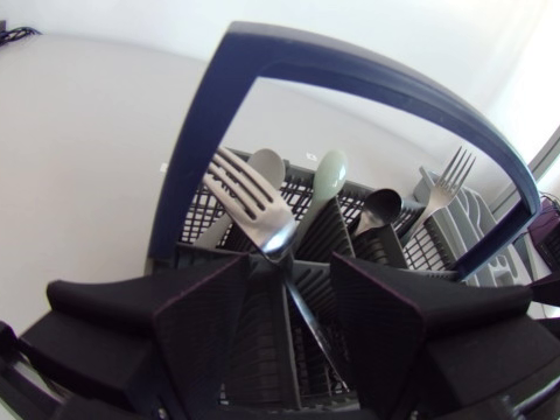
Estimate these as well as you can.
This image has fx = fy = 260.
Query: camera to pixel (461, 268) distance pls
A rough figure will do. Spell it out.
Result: eighteen centimetres
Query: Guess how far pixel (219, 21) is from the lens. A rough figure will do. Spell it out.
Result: forty-six centimetres
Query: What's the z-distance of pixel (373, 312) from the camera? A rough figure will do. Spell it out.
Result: seven centimetres
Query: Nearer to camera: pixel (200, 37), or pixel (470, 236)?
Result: pixel (470, 236)
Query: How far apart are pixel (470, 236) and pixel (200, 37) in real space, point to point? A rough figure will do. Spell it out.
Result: seventy-one centimetres
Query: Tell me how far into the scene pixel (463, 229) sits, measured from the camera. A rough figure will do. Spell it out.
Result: forty-three centimetres
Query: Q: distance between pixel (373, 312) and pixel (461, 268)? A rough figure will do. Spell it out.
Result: sixteen centimetres
